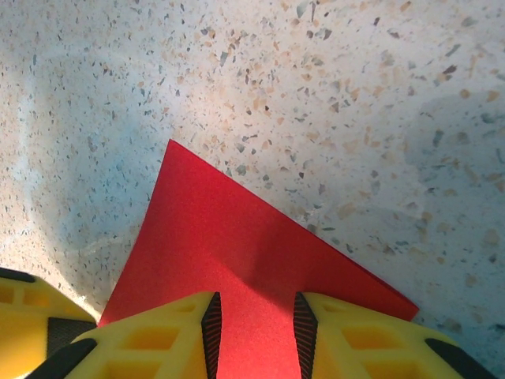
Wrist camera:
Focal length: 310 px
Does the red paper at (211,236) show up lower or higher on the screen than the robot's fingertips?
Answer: Higher.
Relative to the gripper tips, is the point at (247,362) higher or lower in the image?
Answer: Lower.
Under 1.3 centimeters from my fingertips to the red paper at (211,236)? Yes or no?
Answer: No.
